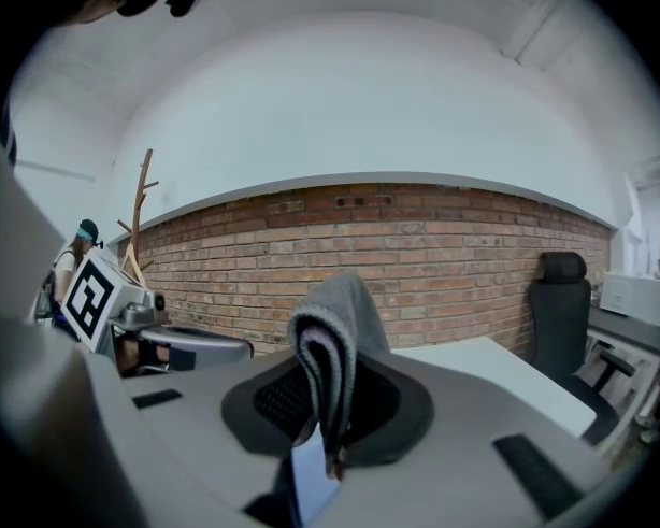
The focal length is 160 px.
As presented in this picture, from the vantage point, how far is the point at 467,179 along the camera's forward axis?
45.9cm

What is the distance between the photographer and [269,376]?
0.062 m

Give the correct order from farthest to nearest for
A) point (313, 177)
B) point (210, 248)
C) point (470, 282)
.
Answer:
point (210, 248) > point (470, 282) > point (313, 177)

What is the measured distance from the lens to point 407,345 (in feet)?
2.061

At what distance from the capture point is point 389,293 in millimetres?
634

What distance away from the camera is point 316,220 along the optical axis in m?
0.663

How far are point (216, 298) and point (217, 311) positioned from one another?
71mm

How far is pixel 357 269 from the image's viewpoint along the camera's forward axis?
64.9 centimetres

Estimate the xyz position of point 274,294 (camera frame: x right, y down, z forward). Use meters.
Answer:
(-0.247, 0.135, 0.697)

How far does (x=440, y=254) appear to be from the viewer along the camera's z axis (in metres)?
0.602

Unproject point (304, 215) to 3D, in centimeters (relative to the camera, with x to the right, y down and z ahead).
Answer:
(-10.7, -20.6, 66.9)

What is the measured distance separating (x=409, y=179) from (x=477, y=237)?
1.380ft

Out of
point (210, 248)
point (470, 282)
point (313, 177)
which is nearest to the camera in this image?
point (313, 177)

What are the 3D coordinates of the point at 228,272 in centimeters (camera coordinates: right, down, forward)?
(-50.3, 4.2, 72.9)

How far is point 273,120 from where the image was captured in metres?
0.521

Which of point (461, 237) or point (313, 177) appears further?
point (461, 237)

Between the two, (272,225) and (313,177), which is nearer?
(313,177)

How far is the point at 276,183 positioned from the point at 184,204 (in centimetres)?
50.2

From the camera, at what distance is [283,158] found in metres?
0.523

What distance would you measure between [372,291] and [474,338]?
57.6 cm

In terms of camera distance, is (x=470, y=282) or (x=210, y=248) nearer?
(x=470, y=282)

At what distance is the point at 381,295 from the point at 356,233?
26.9cm

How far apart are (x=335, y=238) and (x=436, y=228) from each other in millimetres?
428
